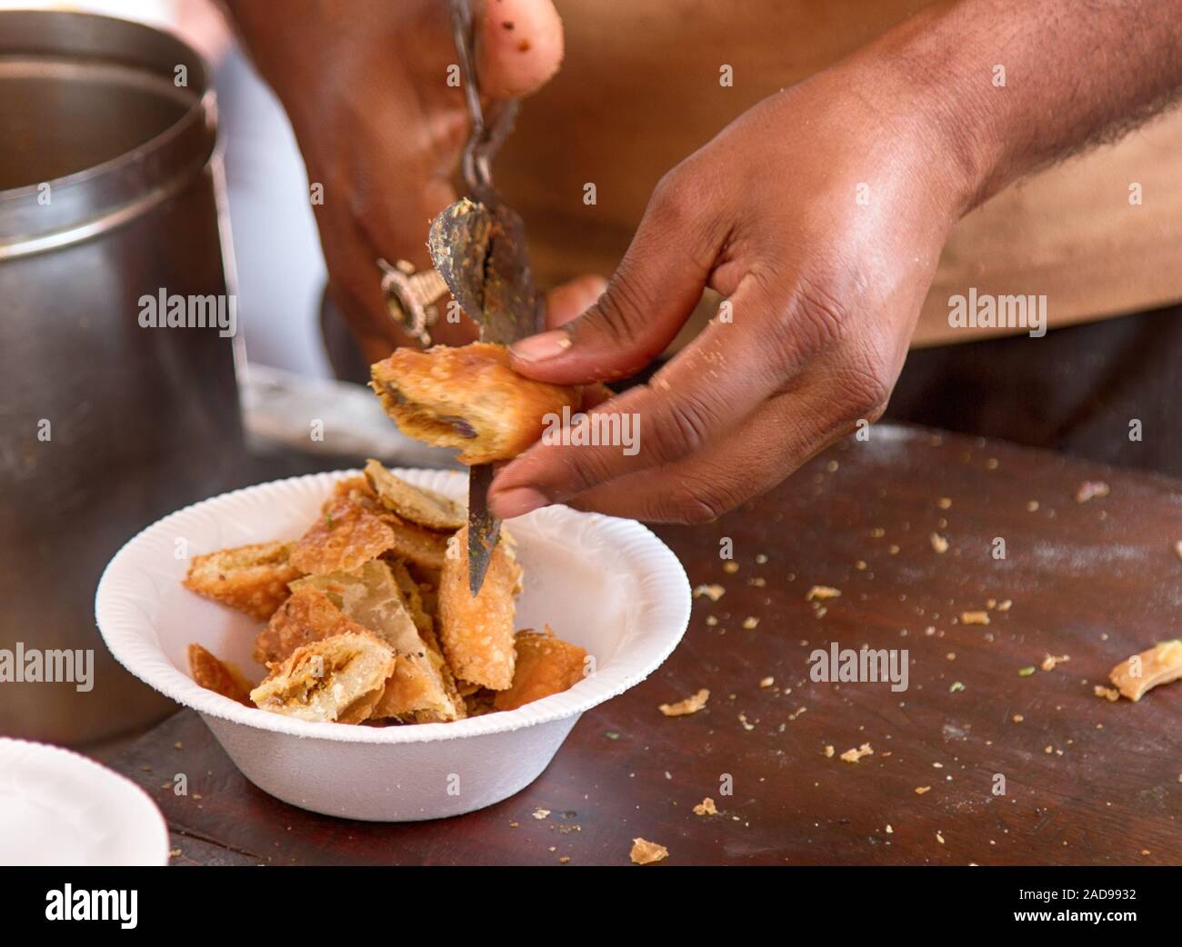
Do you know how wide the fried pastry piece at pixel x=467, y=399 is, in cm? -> Somewhere near 3.1 cm.
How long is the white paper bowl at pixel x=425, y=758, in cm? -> 15.3 cm.
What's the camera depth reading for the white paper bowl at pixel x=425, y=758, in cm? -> 51.8 cm or so.
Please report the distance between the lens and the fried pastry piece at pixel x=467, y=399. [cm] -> Around 52.0 cm.
